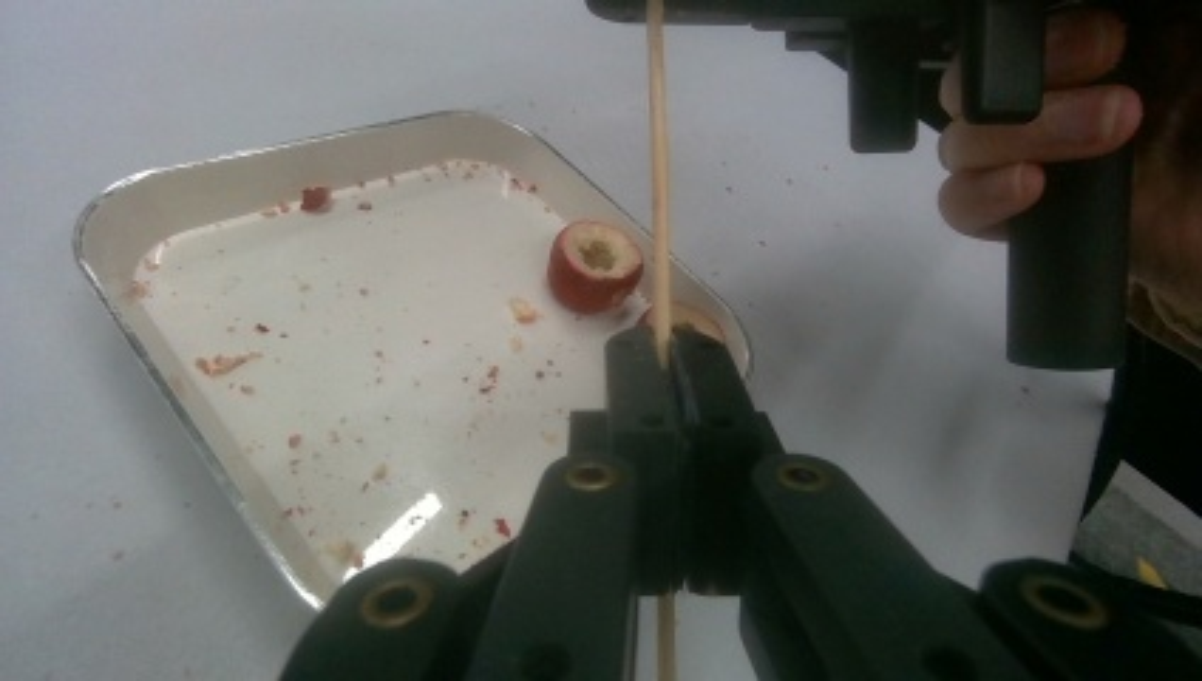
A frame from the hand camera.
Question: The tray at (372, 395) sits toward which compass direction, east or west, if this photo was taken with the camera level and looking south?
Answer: east

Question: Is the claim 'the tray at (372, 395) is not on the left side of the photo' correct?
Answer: no

